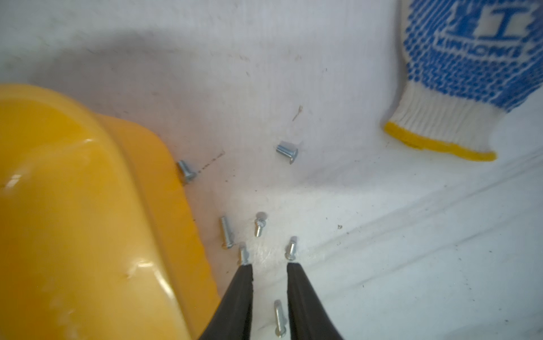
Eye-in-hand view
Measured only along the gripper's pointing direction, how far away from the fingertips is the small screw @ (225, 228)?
In the gripper's forward direction, the gap from the tips to the small screw @ (225, 228) measures 56 millimetres.

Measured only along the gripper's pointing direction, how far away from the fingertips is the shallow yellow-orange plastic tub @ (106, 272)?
In the gripper's forward direction, the gap from the tips to the shallow yellow-orange plastic tub measures 44 millimetres.

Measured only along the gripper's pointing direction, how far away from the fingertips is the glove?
In the gripper's forward direction, the gap from the tips to the glove measures 84 millimetres.

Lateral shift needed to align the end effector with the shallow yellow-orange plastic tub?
Centering the tool tip on the shallow yellow-orange plastic tub calls for a sideways translation of 139 millimetres to the left.

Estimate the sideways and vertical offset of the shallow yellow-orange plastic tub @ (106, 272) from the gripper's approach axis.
To line the gripper up with the shallow yellow-orange plastic tub @ (106, 272) in its own frame, it should move 139 millimetres to the left and 59 millimetres down.

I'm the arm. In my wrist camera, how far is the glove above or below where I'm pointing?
Relative to where the jaws point in the wrist view, the glove is 100 millimetres up.

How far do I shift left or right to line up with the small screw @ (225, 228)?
Lining my fingers up with the small screw @ (225, 228) takes a sideways move of 36 millimetres to the left.

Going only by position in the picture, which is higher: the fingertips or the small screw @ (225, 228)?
In the picture, the small screw @ (225, 228) appears higher than the fingertips.

